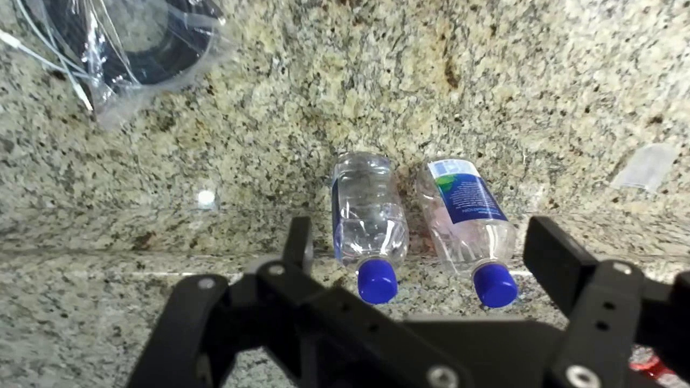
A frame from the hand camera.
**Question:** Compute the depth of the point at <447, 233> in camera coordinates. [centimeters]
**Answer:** Close to 34.8 centimeters.

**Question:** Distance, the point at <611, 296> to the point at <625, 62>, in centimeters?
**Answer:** Looks like 39.6 centimeters.

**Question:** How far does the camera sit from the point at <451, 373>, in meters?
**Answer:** 0.071 meters or so.

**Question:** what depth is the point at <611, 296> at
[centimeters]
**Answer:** About 9.8 centimeters from the camera.

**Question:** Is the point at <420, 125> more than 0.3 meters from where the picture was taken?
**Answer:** Yes

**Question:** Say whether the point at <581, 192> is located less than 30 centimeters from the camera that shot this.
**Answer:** No

